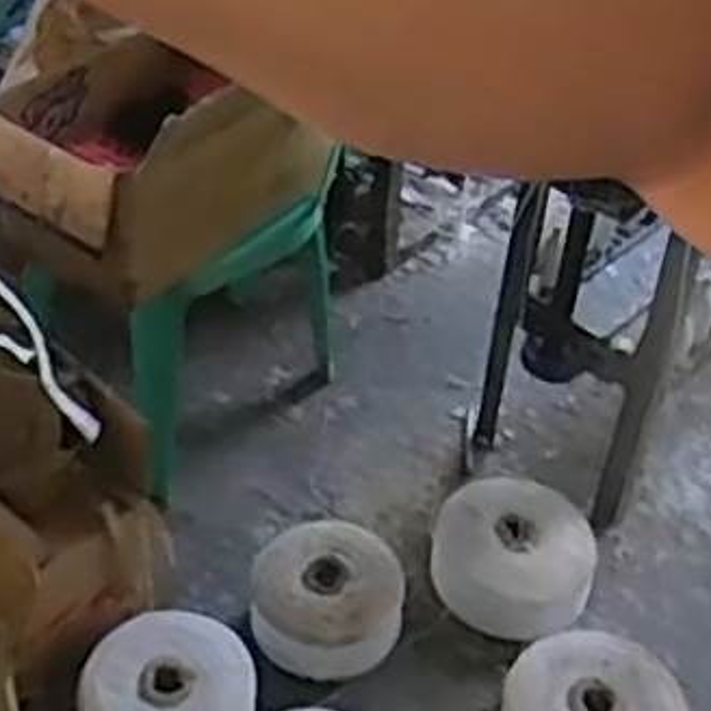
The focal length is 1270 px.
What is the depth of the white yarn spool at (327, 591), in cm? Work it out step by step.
Edge pixels: (327, 519), (327, 683)
True size ~ 21.2 cm
Apparent size = 683 - 519 = 164 px
Depth = focal length * true size / apparent size = 1270 * 21.2 / 164 = 164.2 cm
